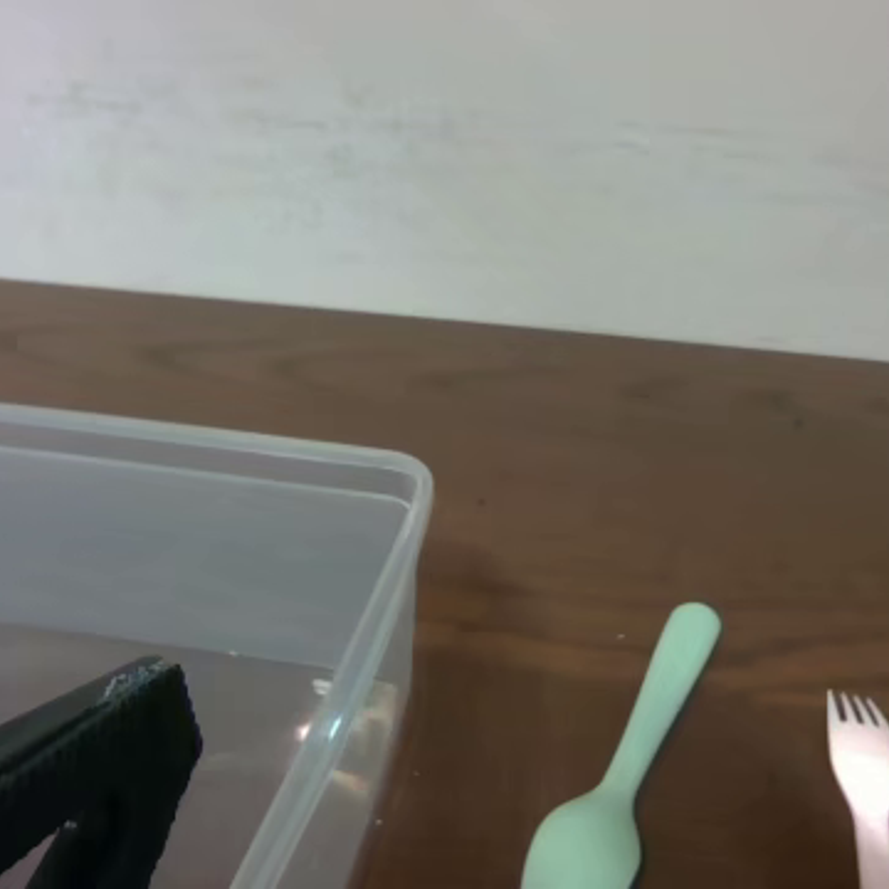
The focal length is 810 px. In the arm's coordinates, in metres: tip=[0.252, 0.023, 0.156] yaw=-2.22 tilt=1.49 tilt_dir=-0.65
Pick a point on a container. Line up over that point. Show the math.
Container: at (23, 544)
Where the gripper would land: below the image
Gap right in the image ~ -0.209 m
Gap up in the image ~ 0.181 m
Image right, in the arm's axes = (cos(yaw), sin(yaw)) = (cos(-2.22), sin(-2.22)) = (-0.605, -0.797)
Image up, in the arm's axes = (-sin(yaw), cos(yaw)) = (0.797, -0.605)
Move = gap right * image right + gap up * image up = -0.209 * (-0.605, -0.797) + 0.181 * (0.797, -0.605) = (0.271, 0.057) m
Goal = tip + move = (0.252, 0.023) + (0.271, 0.057) = (0.523, 0.080) m
Length of the move = sqrt(0.271**2 + 0.057**2) = 0.277 m
Lined up before moving (within 0.02 m)? 0.277 >= 0.02, so no
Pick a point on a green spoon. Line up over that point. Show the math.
Green spoon: at (579, 840)
Where the gripper would land: below the image
Gap right in the image ~ 0.006 m
Gap up in the image ~ 0.093 m
Image right, in the arm's axes = (cos(yaw), sin(yaw)) = (cos(-2.22), sin(-2.22)) = (-0.605, -0.797)
Image up, in the arm's axes = (-sin(yaw), cos(yaw)) = (0.797, -0.605)
Move = gap right * image right + gap up * image up = 0.006 * (-0.605, -0.797) + 0.093 * (0.797, -0.605) = (0.070, -0.061) m
Goal = tip + move = (0.252, 0.023) + (0.070, -0.061) = (0.322, -0.038) m
Length of the move = sqrt(0.070**2 + (-0.061)**2) = 0.093 m
Lined up before moving (within 0.02 m)? 0.093 >= 0.02, so no
